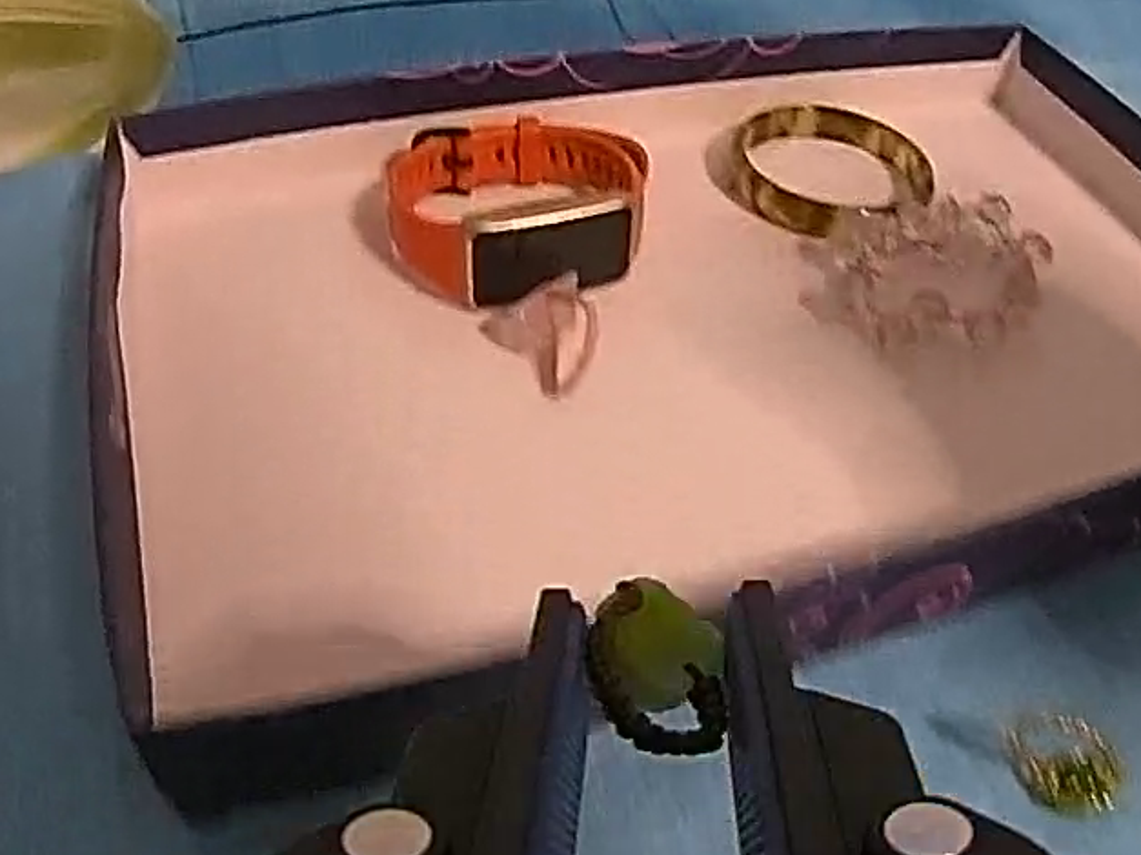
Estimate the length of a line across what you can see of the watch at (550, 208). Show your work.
Real size ~ 6.3 cm
Opposite edges: (386, 225), (643, 199)
Apparent size = sqrt((643 - 386)**2 + (225 - 199)**2) = 258 px
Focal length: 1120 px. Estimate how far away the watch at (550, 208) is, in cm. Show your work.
Distance = focal length * real size / apparent size = 1120 * 6.3 / 258 = 27.3 cm
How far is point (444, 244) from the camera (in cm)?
26.0
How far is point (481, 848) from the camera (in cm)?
8.1
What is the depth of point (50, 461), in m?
0.22
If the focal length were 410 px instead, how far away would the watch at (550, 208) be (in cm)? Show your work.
Distance = focal length * real size / apparent size = 410 * 6.3 / 258 = 10.0 cm
